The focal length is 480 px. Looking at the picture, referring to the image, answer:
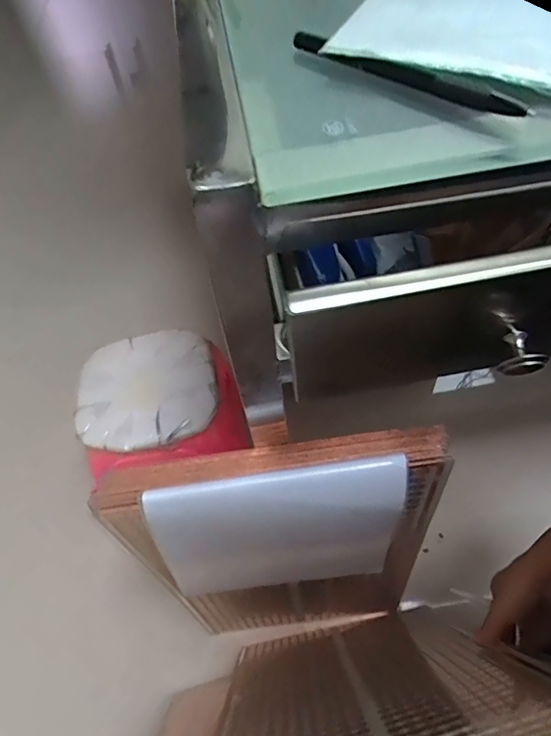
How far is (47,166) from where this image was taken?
152.5 centimetres

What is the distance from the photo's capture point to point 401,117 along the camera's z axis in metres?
0.241

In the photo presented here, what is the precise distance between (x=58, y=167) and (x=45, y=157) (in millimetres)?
44

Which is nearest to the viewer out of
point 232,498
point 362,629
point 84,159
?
point 232,498

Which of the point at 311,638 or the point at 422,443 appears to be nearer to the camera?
the point at 422,443

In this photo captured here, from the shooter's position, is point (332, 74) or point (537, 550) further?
point (537, 550)

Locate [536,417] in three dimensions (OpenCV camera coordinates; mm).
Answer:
(569, 108, 1047)

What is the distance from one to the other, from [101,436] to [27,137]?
3.970 ft

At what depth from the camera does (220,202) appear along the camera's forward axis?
207 mm

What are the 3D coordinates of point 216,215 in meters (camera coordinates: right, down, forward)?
(-0.026, -0.067, 0.212)

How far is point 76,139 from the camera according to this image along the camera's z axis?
1468 millimetres

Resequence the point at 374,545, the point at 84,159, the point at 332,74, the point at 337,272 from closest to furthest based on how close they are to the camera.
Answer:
the point at 332,74
the point at 337,272
the point at 374,545
the point at 84,159

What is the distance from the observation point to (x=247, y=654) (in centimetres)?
72.6

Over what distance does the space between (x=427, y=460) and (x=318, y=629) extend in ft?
1.671

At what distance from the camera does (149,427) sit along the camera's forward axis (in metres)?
0.731

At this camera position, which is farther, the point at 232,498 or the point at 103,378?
the point at 103,378

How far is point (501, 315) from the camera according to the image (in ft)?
0.871

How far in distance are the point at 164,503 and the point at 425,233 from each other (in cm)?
27.8

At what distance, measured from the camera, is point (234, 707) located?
1.752 feet

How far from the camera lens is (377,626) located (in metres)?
0.746

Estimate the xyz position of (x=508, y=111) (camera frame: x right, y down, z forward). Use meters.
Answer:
(0.096, -0.105, 0.198)

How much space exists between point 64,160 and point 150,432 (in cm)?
118.3

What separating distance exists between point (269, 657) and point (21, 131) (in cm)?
157.1
